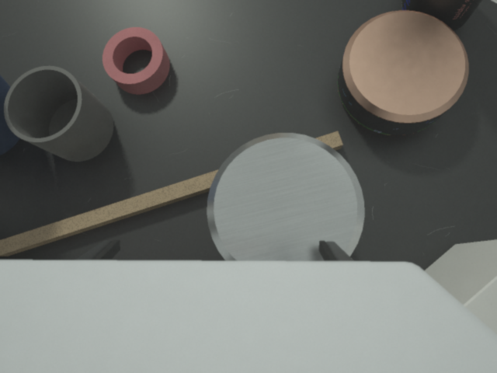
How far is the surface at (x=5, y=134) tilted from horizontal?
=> Approximately 77°.
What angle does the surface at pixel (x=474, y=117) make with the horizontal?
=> Approximately 0°.
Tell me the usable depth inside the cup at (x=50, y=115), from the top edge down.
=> Approximately 5 cm.
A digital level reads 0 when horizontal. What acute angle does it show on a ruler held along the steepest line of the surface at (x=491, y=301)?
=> Approximately 0°.
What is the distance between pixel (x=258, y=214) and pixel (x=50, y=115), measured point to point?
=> Approximately 22 cm.
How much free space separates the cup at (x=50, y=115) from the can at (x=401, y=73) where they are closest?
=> Approximately 18 cm.
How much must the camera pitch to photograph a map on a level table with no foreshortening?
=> Approximately 12°.
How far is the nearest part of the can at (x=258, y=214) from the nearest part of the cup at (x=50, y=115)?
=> Approximately 12 cm.
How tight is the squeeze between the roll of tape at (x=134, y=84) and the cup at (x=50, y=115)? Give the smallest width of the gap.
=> Approximately 2 cm.
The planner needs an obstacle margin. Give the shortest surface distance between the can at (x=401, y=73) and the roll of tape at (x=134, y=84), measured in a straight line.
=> Approximately 14 cm.
